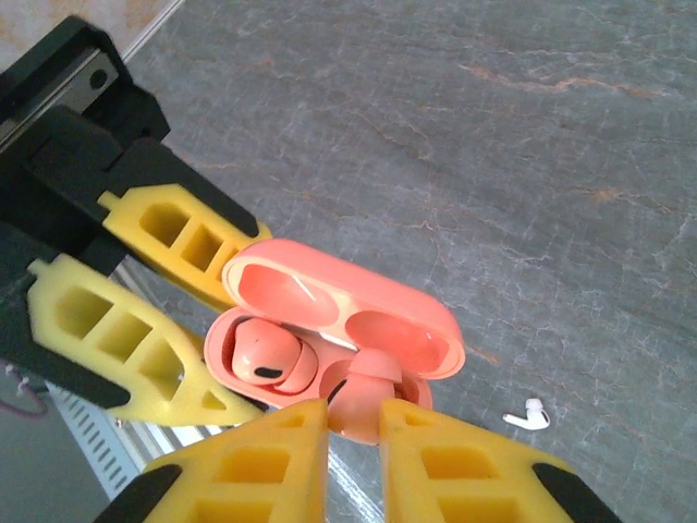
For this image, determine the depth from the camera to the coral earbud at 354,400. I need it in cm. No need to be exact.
About 9 centimeters.
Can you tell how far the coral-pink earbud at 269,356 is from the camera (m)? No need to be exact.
About 0.10 meters.
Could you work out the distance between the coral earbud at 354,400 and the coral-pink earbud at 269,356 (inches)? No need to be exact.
About 1 inch.
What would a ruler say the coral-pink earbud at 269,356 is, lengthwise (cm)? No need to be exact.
About 2 centimeters.
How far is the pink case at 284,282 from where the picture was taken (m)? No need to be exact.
About 0.11 meters.
